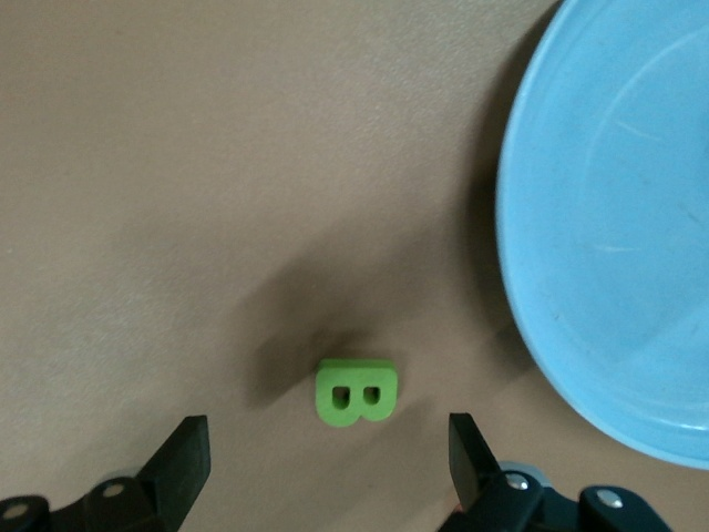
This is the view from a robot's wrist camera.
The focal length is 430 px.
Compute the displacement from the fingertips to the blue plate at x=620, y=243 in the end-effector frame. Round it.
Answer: 11 cm to the right / 7 cm up / 0 cm forward
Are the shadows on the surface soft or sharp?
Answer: Soft
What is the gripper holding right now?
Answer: Nothing, it's empty
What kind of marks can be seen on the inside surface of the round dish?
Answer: It has a few faint, light scratches or scuff marks.
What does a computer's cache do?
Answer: It keeps frequently used data close at hand so the computer can get to it faster.
